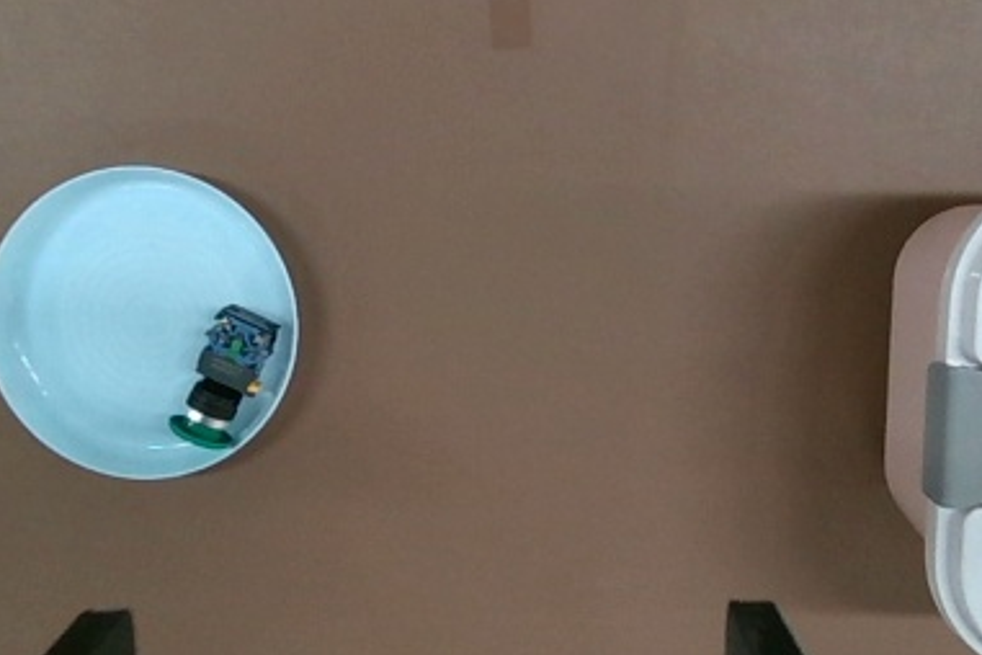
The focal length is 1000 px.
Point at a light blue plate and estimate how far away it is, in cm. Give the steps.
Pixel: (112, 277)
Edge pixels: (140, 168), (140, 478)
Size in the image = 478 - 168 = 310 px
Real size ≈ 18.3 cm
Depth = focal length * real size / size in the image = 1000 * 18.3 / 310 = 59.0 cm
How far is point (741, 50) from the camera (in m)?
0.580
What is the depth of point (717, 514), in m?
0.606
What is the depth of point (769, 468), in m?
0.603
